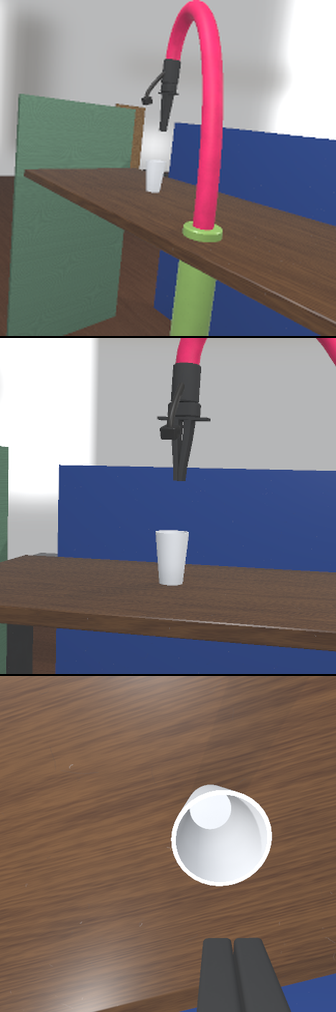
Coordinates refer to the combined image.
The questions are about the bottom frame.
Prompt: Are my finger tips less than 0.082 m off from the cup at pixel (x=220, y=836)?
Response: no

